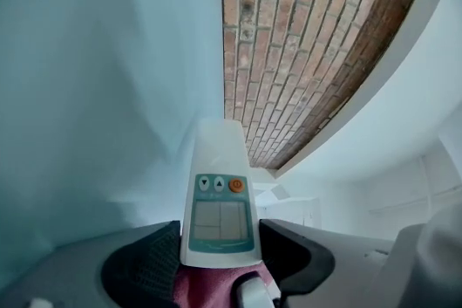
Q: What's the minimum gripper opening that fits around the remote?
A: roughly 2.0 inches
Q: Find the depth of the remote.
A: roughly 3.7 inches
